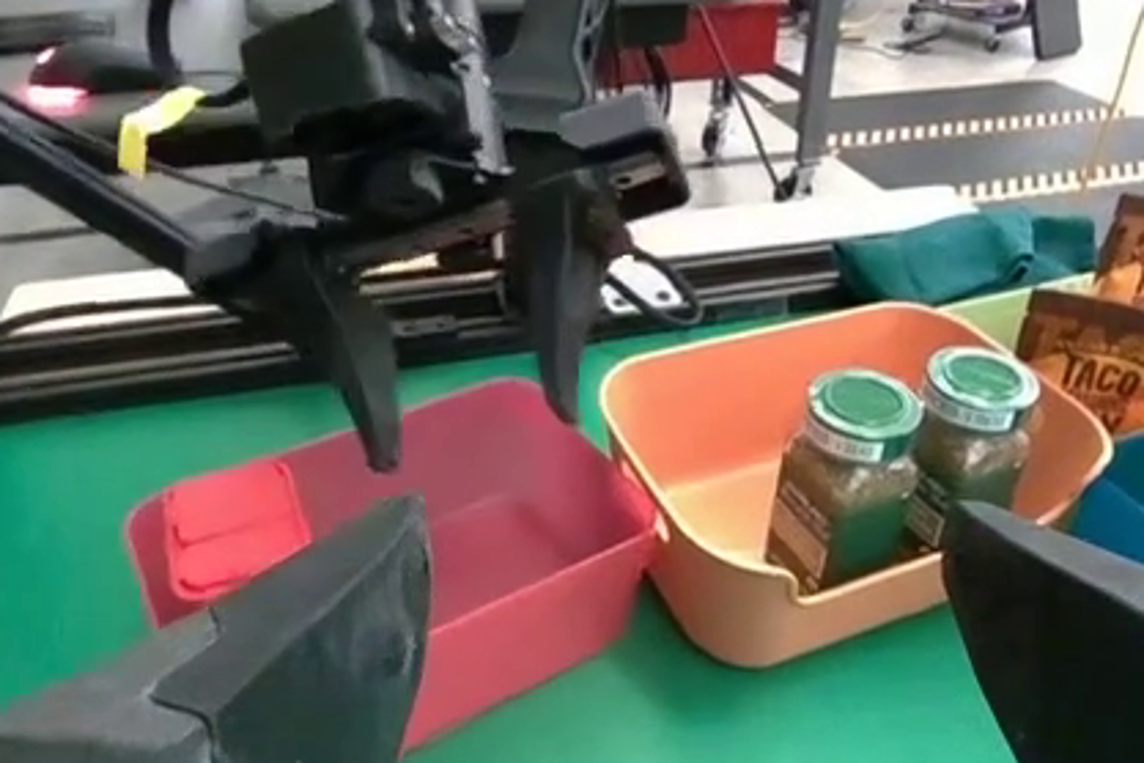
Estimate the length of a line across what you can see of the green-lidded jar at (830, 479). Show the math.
True span ≈ 4.9 cm
Endpoints: (784, 466), (905, 500)
Span in the image = √((905 − 784)² + (500 − 466)²) = 126 px
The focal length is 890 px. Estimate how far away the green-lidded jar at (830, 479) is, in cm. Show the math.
Depth = focal length × true span ÷ span in the image = 890 × 4.9 ÷ 126 = 34.6 cm
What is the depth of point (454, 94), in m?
0.28
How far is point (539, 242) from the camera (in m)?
0.28
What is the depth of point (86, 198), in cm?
44.5
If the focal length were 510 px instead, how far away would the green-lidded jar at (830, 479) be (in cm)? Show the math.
Depth = focal length × true span ÷ span in the image = 510 × 4.9 ÷ 126 = 19.8 cm
